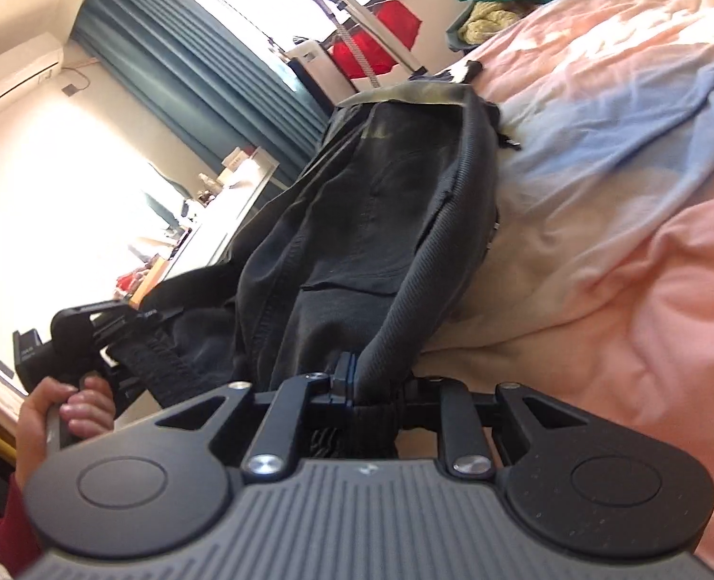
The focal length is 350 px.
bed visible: Yes.
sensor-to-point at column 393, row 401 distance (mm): 88
